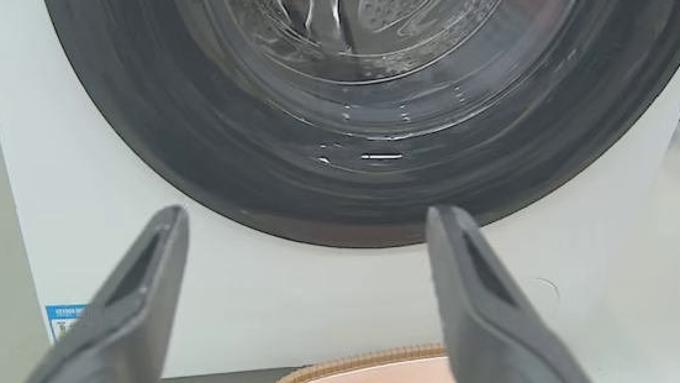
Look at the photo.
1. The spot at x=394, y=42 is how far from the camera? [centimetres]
Approximately 51.2 centimetres.
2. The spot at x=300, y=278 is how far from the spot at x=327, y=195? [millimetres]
Approximately 112 millimetres.
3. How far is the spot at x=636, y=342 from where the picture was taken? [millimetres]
Approximately 797 millimetres.
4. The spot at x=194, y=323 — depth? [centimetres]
Approximately 56.9 centimetres.
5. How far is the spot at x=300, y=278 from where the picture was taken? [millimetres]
Approximately 565 millimetres.
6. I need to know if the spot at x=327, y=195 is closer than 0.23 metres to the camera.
No.
